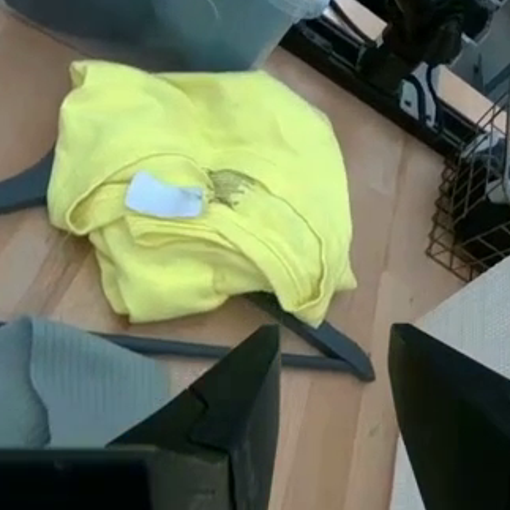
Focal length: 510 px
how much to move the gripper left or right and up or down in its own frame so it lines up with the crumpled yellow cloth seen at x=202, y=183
2.7 in left, 0.9 in down
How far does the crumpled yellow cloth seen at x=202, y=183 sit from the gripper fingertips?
about 10.8 in
